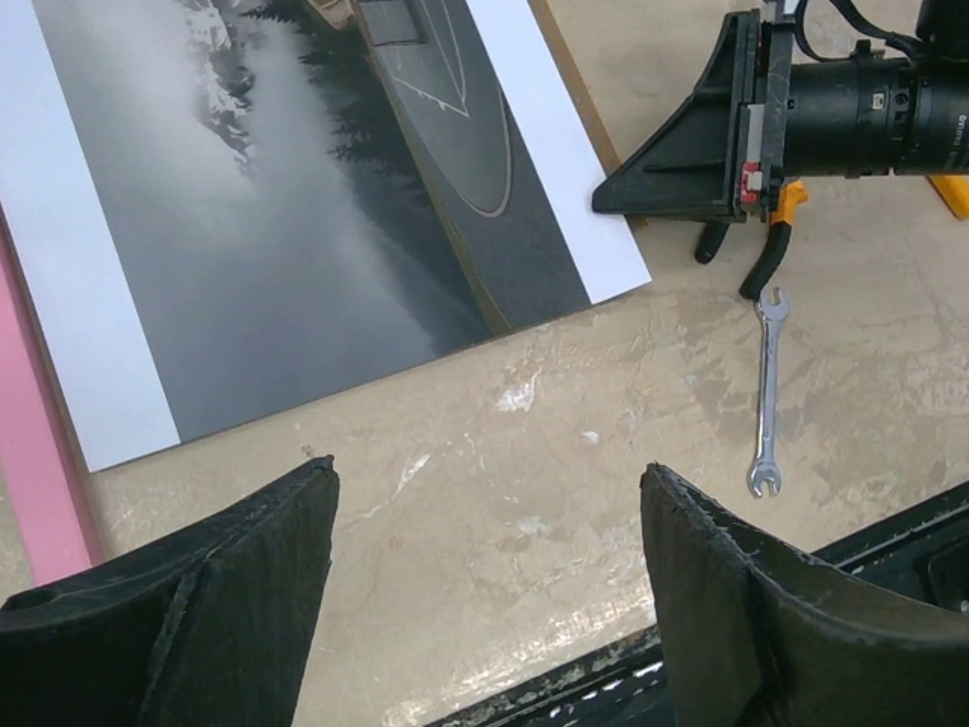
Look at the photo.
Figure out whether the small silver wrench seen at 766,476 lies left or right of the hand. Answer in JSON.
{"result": "right"}
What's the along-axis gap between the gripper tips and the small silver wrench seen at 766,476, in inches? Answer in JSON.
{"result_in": 5.3}
